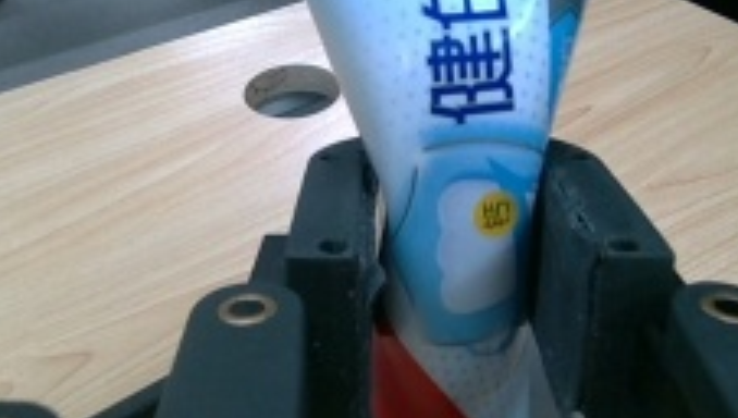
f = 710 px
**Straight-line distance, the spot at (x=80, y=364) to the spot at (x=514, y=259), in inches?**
7.8 inches.

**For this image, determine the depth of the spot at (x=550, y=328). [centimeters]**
8.8 centimeters.

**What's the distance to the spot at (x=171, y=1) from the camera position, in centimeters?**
170.2 centimeters.

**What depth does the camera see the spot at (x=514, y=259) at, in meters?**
0.089 meters.

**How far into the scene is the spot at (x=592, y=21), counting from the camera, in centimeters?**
41.0 centimeters.

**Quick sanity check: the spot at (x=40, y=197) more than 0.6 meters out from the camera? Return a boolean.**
False

